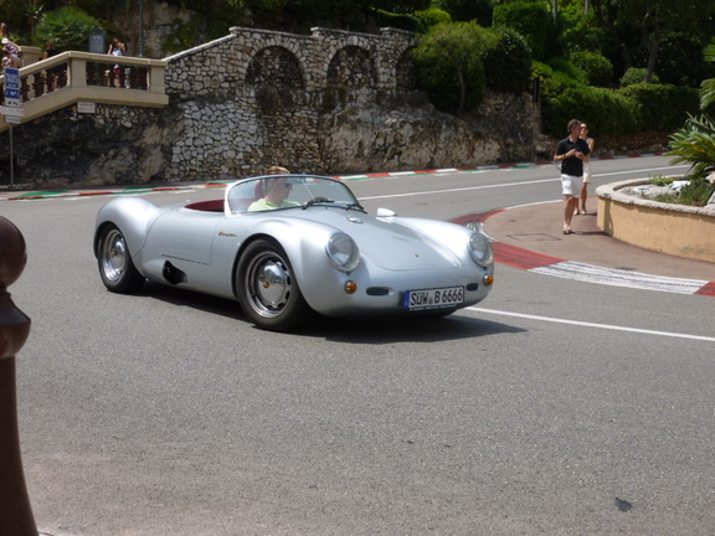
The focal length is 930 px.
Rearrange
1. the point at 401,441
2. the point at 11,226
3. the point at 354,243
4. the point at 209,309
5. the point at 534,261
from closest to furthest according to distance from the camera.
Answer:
the point at 11,226, the point at 401,441, the point at 354,243, the point at 209,309, the point at 534,261

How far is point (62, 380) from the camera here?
5727 millimetres

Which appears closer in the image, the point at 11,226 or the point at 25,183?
the point at 11,226

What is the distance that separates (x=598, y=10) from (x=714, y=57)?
121 feet

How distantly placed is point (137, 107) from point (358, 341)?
21087 mm

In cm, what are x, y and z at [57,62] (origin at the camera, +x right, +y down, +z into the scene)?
(-788, -540, 2455)

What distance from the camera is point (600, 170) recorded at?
98.6 feet

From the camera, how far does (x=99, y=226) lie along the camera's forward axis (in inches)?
352

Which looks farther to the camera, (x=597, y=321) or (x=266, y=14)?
(x=266, y=14)

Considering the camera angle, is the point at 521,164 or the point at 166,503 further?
the point at 521,164

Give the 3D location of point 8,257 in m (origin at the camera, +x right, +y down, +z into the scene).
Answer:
(-0.87, -0.03, 2.33)

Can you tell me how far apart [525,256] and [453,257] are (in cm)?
563

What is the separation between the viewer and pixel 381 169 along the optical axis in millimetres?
31839

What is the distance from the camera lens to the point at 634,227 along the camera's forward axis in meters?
13.5

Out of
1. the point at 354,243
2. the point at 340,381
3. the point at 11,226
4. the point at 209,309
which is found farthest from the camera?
the point at 209,309

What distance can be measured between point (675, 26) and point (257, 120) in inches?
1012

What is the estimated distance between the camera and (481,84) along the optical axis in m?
34.3

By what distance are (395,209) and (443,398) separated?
546 inches

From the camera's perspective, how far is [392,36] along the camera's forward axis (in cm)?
3280

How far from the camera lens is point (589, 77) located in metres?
44.7

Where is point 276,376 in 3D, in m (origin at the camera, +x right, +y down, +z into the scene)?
(-0.51, 0.68, 5.81)

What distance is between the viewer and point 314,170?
3059cm

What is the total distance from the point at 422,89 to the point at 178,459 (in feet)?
100
